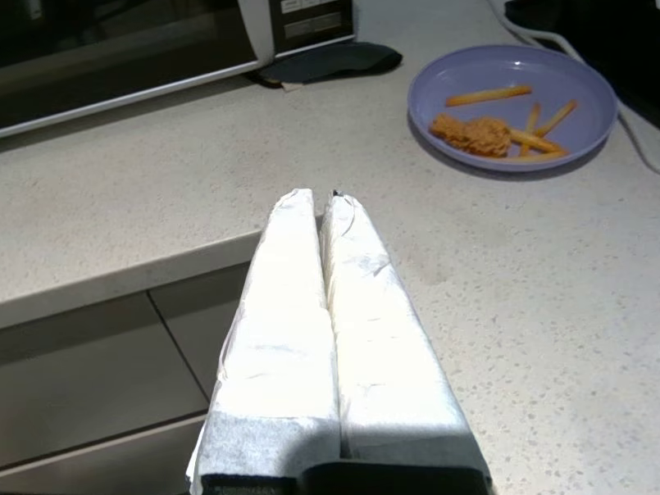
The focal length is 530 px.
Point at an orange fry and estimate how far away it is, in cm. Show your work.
Position in the image: (493, 94)
Edges: (445, 102), (531, 88)
Span in the image = √((531 − 445)² + (102 − 88)²) = 87 px
Actual span ≈ 9.2 cm
Depth = focal length × actual span ÷ span in the image = 530 × 9.2 ÷ 87 = 56.0 cm
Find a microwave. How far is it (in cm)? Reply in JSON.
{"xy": [38, 33], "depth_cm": 53.4}
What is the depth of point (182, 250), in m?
0.506
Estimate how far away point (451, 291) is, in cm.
42.5
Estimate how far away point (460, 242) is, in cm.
45.1
